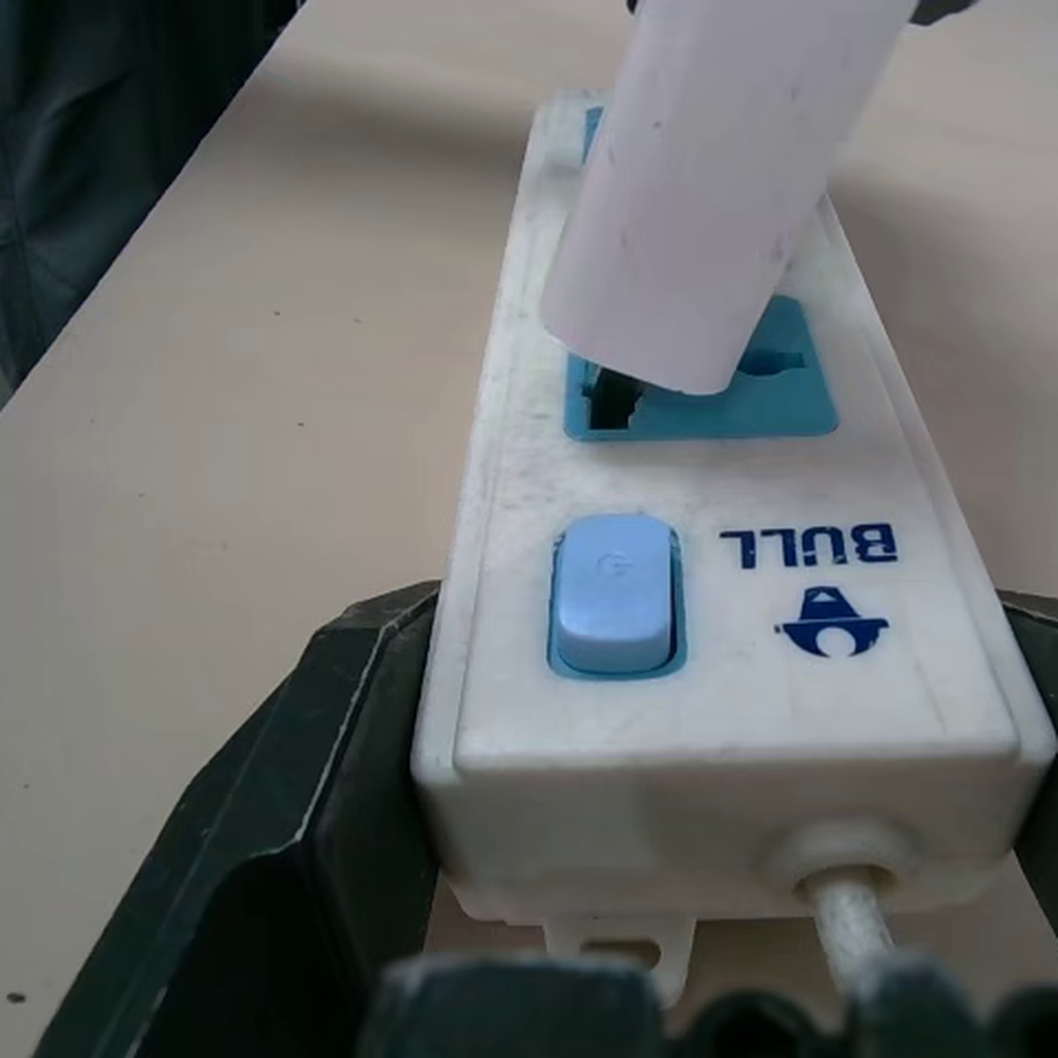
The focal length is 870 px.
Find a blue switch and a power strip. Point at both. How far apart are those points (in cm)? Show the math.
Blue switch: pixel (613, 583), depth ~ 7.9 cm
Power strip: pixel (843, 715), depth ~ 7.3 cm
Gap in the image plane ~ 2.2 cm
Depth gap = 7.9 - 7.3 = 0.6 cm
Total distance = sqrt(gap in the image plane**2 + depth gap**2) = sqrt(2.2**2 + 0.6**2) = 2.3 cm
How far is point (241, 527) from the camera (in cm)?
13.0
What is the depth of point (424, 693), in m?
0.075
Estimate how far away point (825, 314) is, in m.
0.120
